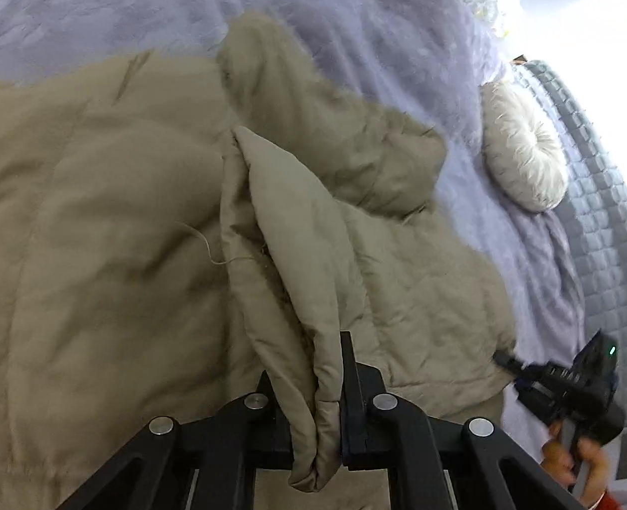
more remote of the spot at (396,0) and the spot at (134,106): spot at (396,0)
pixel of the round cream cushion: (525,159)
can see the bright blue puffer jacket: false
